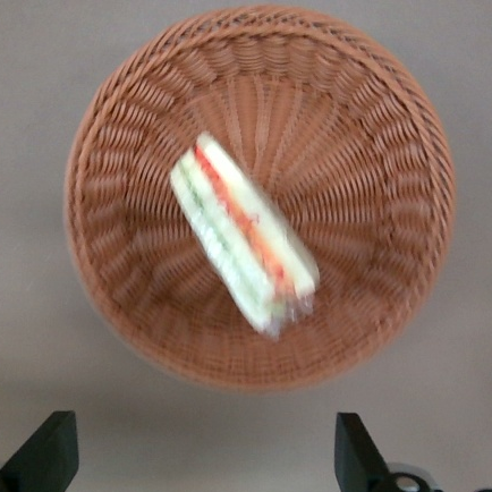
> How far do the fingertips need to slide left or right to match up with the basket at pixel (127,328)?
82 millimetres left
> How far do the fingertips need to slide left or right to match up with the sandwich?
14 millimetres right
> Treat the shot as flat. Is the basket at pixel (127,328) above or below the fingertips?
Above
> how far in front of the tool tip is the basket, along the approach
200 millimetres
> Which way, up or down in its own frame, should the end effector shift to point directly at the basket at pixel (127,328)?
Down
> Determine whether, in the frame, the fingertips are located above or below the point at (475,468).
Above
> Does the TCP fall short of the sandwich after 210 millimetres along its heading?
Nope
